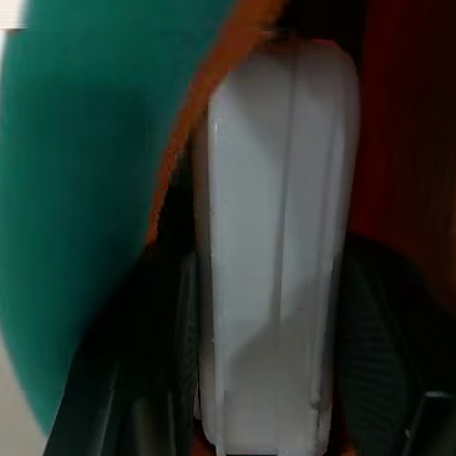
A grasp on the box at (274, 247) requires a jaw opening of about 2.1 cm.
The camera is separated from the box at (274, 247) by 7.5 cm.
